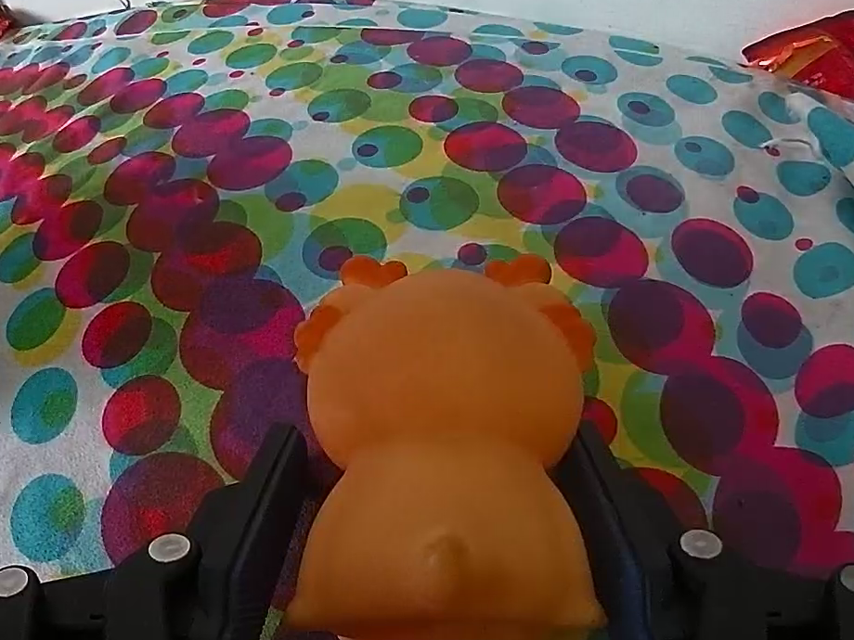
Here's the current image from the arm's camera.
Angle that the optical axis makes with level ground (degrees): 55 degrees
